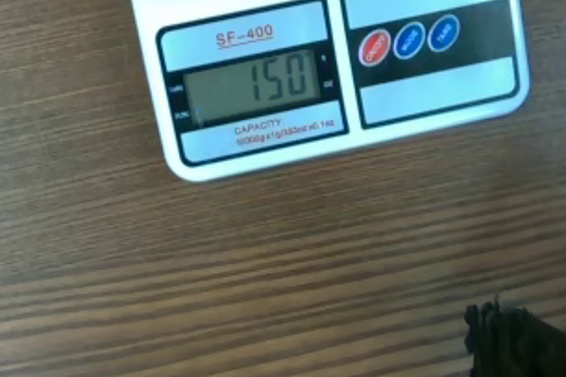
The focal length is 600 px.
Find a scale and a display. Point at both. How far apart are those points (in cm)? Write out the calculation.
Scale: at (332, 39), depth ~ 23.6 cm
Display: at (263, 84), depth ~ 23.6 cm
Gap in the image plane ~ 3.2 cm
Depth gap = 23.6 - 23.6 = 0.0 cm
Straight-line distance = sqrt(gap in the image plane**2 + depth gap**2) = sqrt(3.2**2 + 0.0**2) = 3.2 cm
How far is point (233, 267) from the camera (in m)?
0.253
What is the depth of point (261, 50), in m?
0.234
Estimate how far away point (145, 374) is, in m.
0.251
